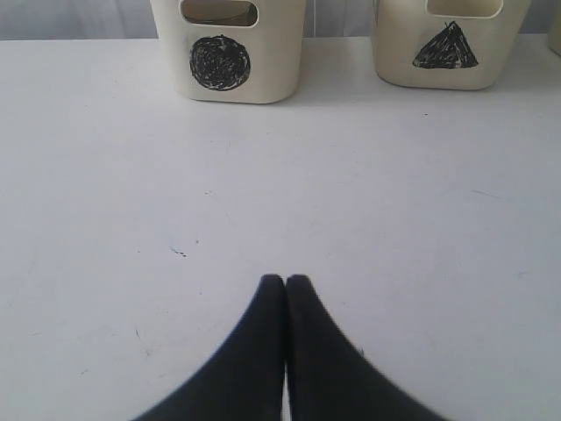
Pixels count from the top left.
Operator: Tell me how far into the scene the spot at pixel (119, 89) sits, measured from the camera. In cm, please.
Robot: The depth is 53.5 centimetres.
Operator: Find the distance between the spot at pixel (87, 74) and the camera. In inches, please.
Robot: About 22.3 inches.
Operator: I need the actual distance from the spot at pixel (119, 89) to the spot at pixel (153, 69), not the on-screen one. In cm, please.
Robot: It's about 6.7 centimetres.
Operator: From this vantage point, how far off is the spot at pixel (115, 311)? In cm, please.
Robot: About 28.8 centimetres.
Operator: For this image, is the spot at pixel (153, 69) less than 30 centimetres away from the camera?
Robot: no
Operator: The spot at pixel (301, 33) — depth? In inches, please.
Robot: About 19.0 inches from the camera.
